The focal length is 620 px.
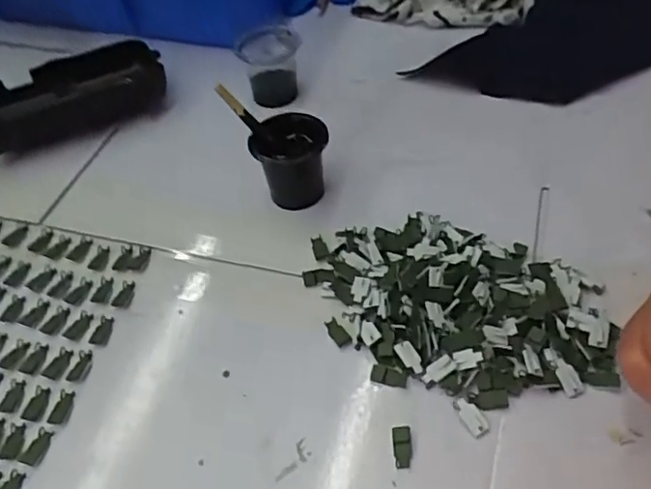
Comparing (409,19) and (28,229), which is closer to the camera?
(28,229)

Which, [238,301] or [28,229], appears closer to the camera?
[238,301]

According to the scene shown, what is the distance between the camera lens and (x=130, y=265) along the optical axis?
0.974ft

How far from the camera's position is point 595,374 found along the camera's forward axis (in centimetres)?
23.9

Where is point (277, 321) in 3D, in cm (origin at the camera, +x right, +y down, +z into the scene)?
(-2.1, 3.3, 27.2)

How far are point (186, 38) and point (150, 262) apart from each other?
0.654 ft

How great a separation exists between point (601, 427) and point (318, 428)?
4.06 inches

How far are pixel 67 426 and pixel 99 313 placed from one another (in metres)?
0.05

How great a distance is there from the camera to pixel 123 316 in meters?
0.28

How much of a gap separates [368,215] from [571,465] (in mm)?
206

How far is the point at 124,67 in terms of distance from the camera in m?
0.38

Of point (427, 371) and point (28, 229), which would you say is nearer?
point (427, 371)

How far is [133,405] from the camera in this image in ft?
0.82

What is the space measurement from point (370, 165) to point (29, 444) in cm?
23.1

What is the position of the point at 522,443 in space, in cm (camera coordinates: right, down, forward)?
(7.1, 7.2, 22.5)

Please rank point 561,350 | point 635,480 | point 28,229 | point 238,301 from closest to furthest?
point 635,480 < point 561,350 < point 238,301 < point 28,229

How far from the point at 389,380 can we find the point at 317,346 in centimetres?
3.4

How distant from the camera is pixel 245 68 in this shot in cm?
36.5

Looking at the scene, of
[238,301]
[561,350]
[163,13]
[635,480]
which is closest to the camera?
[635,480]

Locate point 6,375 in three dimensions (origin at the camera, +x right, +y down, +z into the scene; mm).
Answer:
(-134, 55, 262)

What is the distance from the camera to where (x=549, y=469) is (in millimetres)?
219

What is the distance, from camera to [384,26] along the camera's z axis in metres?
0.42

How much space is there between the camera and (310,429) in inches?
9.27
